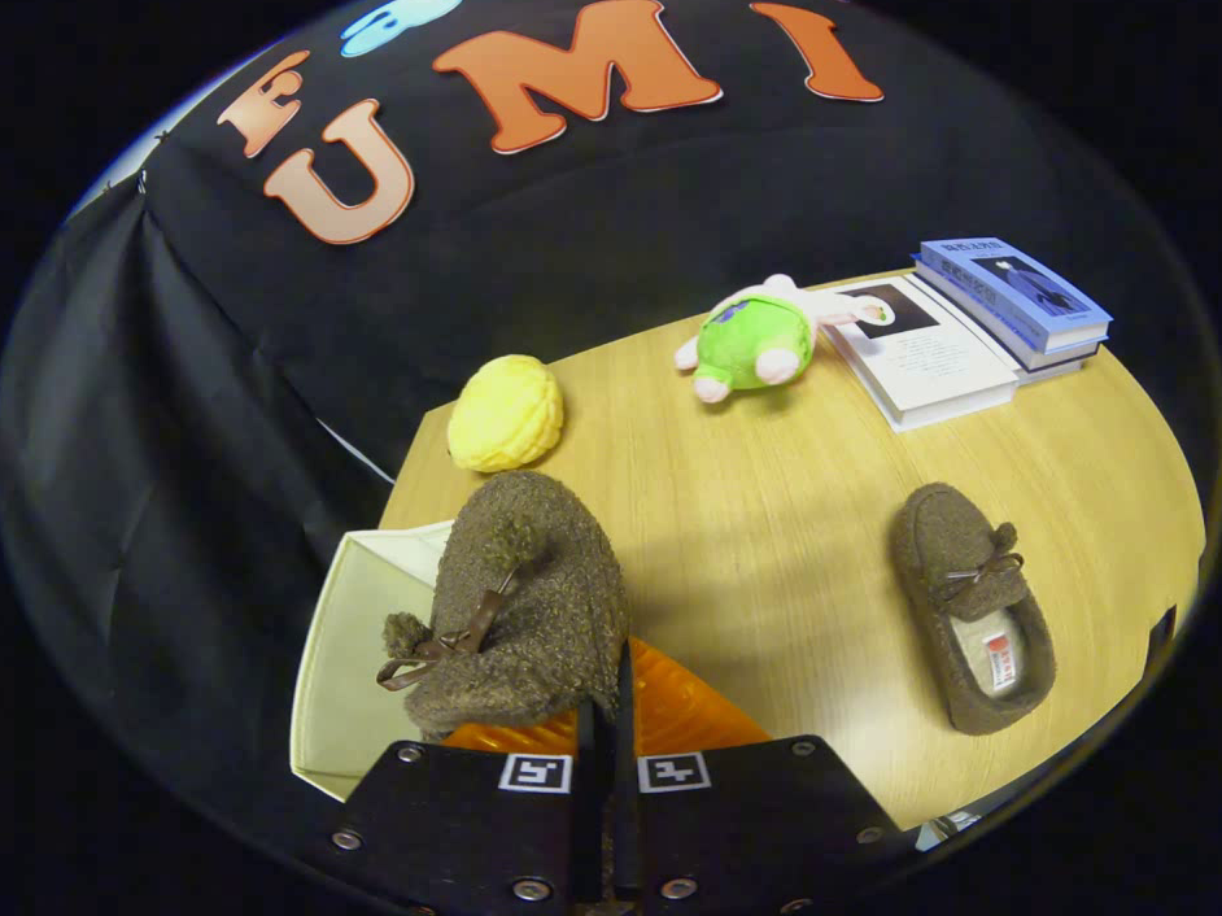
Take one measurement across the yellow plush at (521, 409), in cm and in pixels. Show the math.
Physical span ≈ 14.8 cm
Endpoints: (446, 427), (563, 400)
Apparent span = √((563 - 446)² + (427 - 400)²) = 120 px
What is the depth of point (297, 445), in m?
0.760
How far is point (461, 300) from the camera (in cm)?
67.7
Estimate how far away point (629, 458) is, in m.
0.482
